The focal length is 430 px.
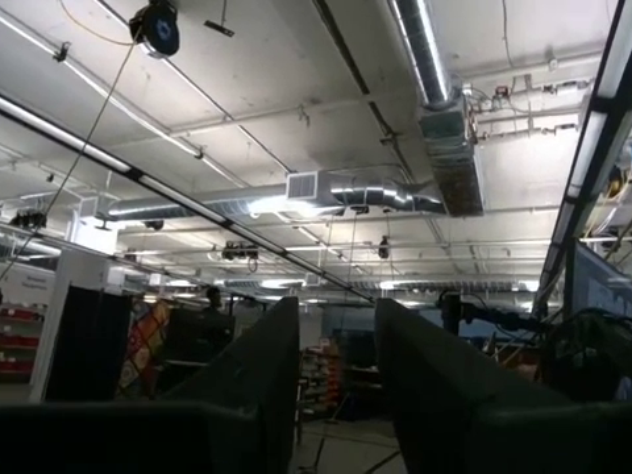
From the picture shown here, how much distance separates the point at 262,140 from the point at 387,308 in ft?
11.23

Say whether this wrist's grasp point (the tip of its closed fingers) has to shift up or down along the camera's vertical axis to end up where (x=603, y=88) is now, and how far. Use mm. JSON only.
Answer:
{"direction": "up", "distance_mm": 600}

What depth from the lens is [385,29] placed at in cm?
233.3

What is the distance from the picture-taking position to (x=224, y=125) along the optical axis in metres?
3.23

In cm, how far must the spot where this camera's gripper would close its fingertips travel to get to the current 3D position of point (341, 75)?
276.9

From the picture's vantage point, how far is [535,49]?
2.31 metres

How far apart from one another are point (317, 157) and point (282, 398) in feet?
11.71

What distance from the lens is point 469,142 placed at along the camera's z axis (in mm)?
2660

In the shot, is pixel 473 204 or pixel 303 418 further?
pixel 303 418

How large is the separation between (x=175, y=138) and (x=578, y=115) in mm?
2863

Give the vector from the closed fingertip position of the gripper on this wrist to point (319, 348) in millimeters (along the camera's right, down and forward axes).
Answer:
(26, 1249, 4750)

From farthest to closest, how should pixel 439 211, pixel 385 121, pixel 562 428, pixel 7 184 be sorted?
pixel 7 184
pixel 439 211
pixel 385 121
pixel 562 428

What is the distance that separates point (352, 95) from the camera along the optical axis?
2.84 meters

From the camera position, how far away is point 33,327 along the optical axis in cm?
451.6

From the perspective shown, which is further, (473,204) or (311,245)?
(311,245)

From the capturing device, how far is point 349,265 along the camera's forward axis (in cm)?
534.0

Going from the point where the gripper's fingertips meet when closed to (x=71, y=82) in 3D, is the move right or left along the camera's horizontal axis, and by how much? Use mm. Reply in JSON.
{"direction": "left", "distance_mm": 1680}

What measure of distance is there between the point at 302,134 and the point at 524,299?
3440 mm

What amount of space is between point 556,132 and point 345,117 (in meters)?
1.40

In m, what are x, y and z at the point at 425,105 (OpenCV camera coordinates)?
(0.617, -0.738, 2.429)

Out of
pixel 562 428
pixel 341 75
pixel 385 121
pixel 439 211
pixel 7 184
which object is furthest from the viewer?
pixel 7 184

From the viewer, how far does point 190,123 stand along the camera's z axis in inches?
127.44

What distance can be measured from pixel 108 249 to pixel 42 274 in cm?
75.4

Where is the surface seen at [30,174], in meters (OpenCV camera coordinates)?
(-2.769, -0.608, 4.009)

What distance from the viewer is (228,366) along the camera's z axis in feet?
0.22

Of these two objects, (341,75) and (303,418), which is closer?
(341,75)

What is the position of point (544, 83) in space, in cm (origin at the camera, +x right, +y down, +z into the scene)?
(133.2, -89.6, 253.2)
